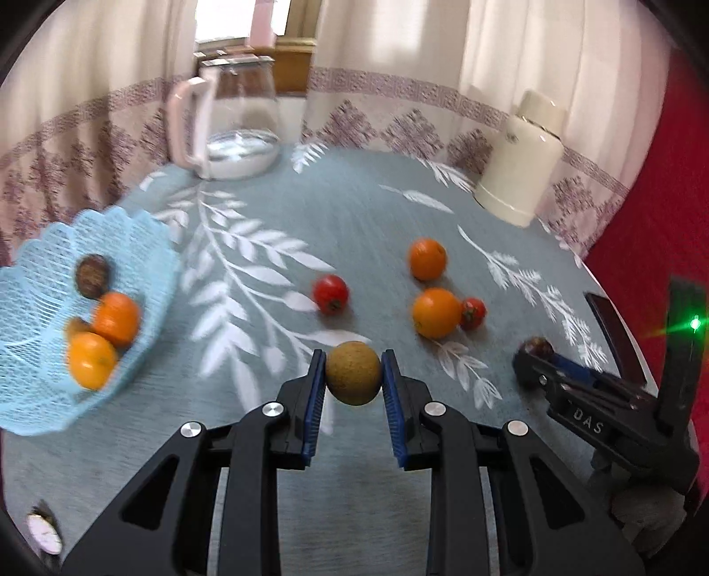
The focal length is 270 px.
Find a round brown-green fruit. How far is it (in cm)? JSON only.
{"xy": [353, 373], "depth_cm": 10.3}
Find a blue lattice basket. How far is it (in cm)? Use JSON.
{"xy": [146, 283], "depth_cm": 17.6}
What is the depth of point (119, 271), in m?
0.18
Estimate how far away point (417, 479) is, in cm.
12.9
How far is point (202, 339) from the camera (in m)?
0.17
